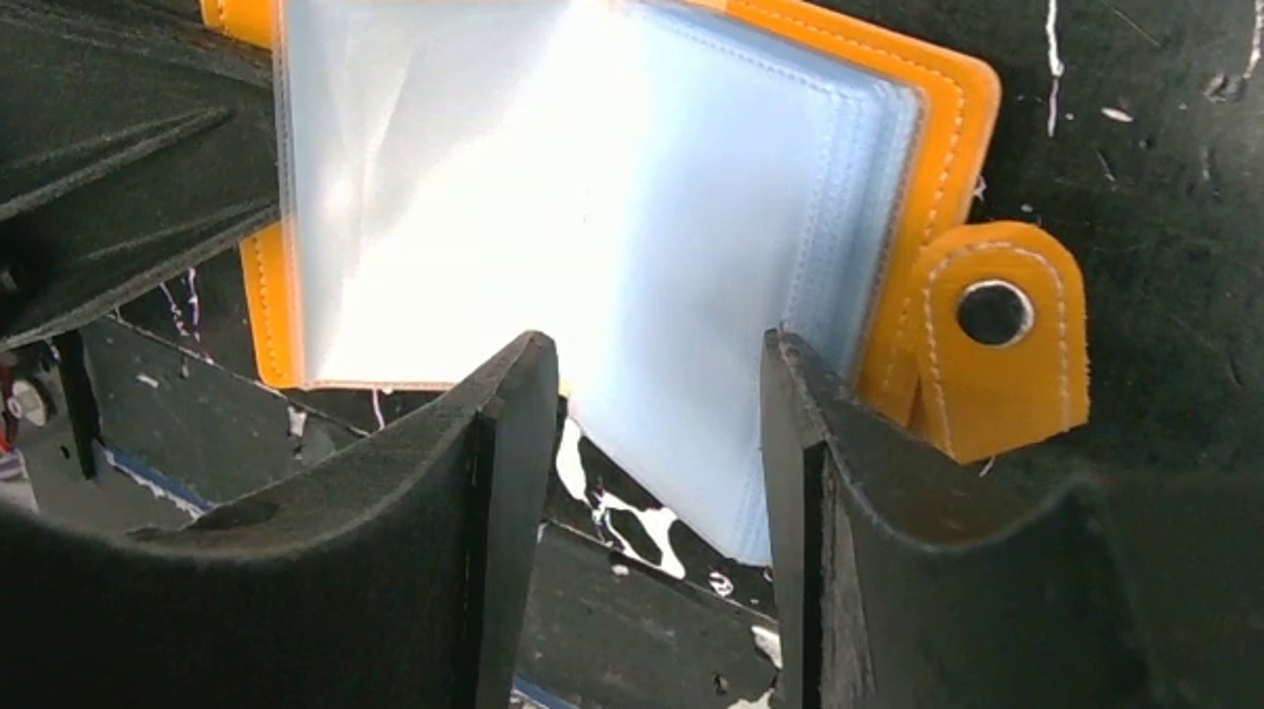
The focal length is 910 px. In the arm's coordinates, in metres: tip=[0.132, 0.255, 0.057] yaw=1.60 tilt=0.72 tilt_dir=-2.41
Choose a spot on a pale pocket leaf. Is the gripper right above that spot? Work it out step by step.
Pale pocket leaf: at (689, 426)
Spot straight below the gripper: (693, 321)
Error right in the picture ≈ -0.002 m
Error up in the picture ≈ -0.022 m
Picture right, in the arm's axes = (cos(yaw), sin(yaw)) = (cos(1.60), sin(1.60)) = (-0.029, 1.000)
Picture up, in the arm's axes = (-sin(yaw), cos(yaw)) = (-1.000, -0.029)
Move = error right * picture right + error up * picture up = -0.002 * (-0.029, 1.000) + (-0.022) * (-1.000, -0.029) = (0.022, -0.001) m
Target = tip + move = (0.132, 0.255) + (0.022, -0.001) = (0.154, 0.254) m
Length of the move = sqrt(0.022^2 + (-0.001)^2) = 0.022 m
Lined up (within 0.02 m)? 0.022 >= 0.02, so no
